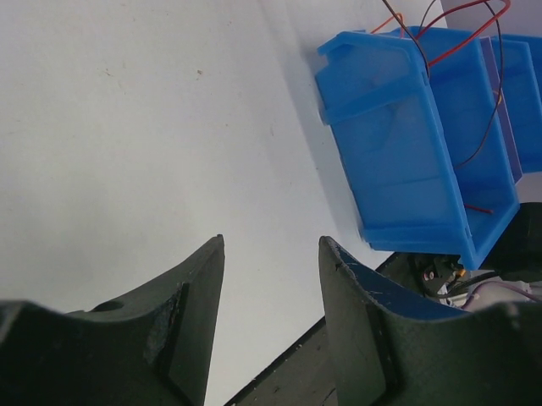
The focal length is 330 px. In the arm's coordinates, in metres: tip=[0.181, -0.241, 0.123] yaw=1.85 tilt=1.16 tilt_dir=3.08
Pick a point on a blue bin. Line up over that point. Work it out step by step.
Blue bin: pixel (398, 156)
Going straight down, the gripper lands at: (174, 250)
Gap right in the image ≈ 0.185 m
Gap up in the image ≈ 0.089 m
Image right, in the arm's axes = (cos(yaw), sin(yaw)) = (cos(1.85), sin(1.85)) = (-0.276, 0.961)
Image up, in the arm's axes = (-sin(yaw), cos(yaw)) = (-0.961, -0.276)
Move = gap right × image right + gap up × image up = 0.185 × (-0.276, 0.961) + 0.089 × (-0.961, -0.276) = (-0.137, 0.153) m
Goal = tip + move = (0.181, -0.241) + (-0.137, 0.153) = (0.044, -0.088) m
Length of the move = √((-0.137)² + 0.153²) = 0.205 m
Lined up already (within 0.02 m)? 0.205 ≥ 0.02, so no
